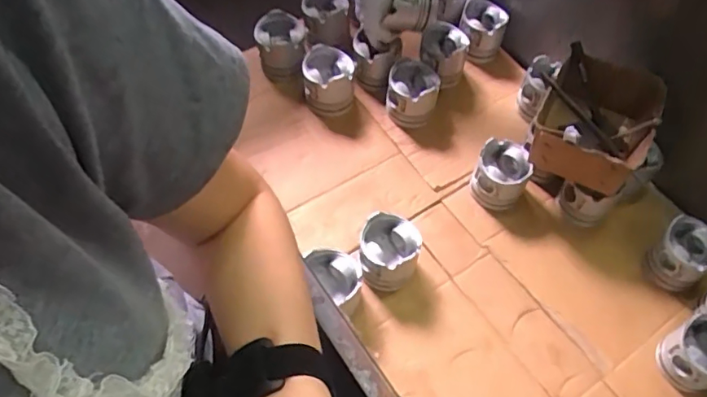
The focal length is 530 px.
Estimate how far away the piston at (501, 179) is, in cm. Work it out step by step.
Opposite edges: (515, 142), (489, 210)
Physical size ≈ 12.7 cm
Size in the image = √((515 − 489)² + (210 − 142)²) = 73 px
Depth = focal length × physical size / size in the image = 530 × 12.7 / 73 = 92.2 cm
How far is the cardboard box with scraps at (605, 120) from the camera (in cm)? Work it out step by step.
Opposite edges: (622, 65), (570, 183)
Physical size ≈ 21.5 cm
Size in the image = √((622 − 570)² + (183 − 65)²) = 129 px
Depth = focal length × physical size / size in the image = 530 × 21.5 / 129 = 88.3 cm
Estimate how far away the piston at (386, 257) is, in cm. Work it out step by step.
Opposite edges: (388, 213), (388, 293)
Physical size ≈ 12.6 cm
Size in the image = 293 − 213 = 80 px
Depth = focal length × physical size / size in the image = 530 × 12.6 / 80 = 83.5 cm
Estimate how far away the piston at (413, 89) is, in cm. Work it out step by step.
Opposite edges: (411, 59), (411, 128)
Physical size ≈ 13.3 cm
Size in the image = 128 − 59 = 69 px
Depth = focal length × physical size / size in the image = 530 × 13.3 / 69 = 102.2 cm
